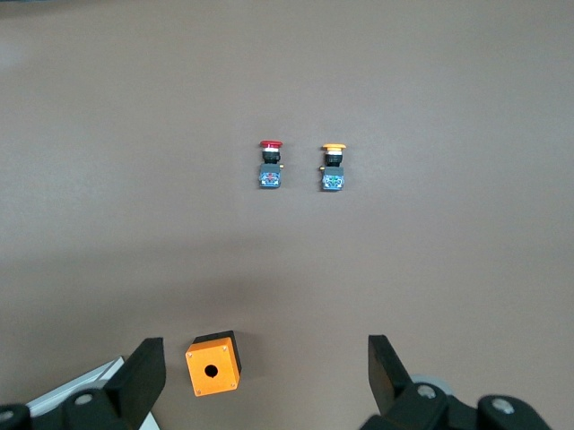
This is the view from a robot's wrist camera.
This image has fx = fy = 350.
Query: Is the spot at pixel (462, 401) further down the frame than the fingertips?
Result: Yes.
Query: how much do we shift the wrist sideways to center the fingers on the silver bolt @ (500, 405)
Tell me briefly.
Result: My estimate is 0.068 m to the right.
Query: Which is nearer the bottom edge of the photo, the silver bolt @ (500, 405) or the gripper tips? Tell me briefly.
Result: The silver bolt @ (500, 405) is closer to the bottom edge than the gripper tips.
